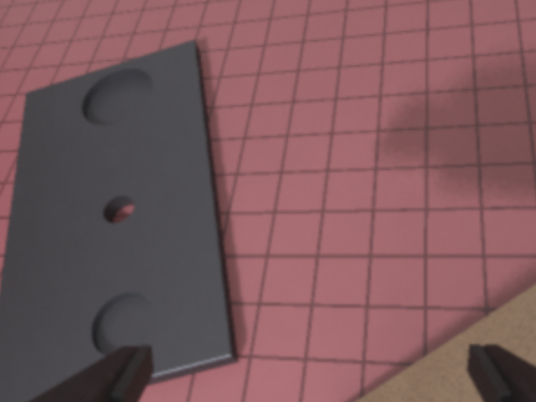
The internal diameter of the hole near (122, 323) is 3.1 cm.
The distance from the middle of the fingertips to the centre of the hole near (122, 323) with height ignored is 12.1 cm.
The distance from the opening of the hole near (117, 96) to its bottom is 0.5 cm.
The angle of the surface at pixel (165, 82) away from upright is 90 degrees.
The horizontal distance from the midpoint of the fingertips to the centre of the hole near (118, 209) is 17.1 cm.
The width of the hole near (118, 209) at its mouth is 1.7 cm.
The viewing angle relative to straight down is 38 degrees.
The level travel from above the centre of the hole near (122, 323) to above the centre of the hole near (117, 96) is 15.3 cm.
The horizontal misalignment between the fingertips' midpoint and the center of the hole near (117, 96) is 24.7 cm.
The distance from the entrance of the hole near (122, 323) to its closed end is 0.5 cm.
